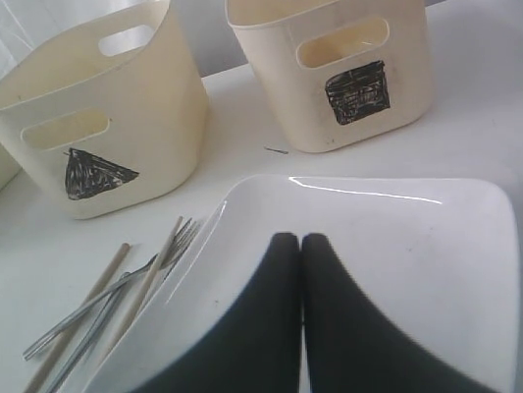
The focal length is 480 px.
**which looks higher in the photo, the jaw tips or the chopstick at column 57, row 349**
The jaw tips.

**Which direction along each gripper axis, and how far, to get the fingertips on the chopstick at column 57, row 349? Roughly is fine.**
Left by 16 centimetres, then down by 17 centimetres, then forward by 16 centimetres.

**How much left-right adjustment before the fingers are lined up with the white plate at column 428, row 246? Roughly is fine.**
Right by 8 centimetres.

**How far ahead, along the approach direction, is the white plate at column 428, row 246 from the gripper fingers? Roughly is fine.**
15 centimetres.

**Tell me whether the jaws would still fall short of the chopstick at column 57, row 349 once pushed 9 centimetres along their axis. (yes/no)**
Yes.

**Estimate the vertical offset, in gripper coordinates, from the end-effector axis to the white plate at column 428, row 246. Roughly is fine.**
Down by 9 centimetres.

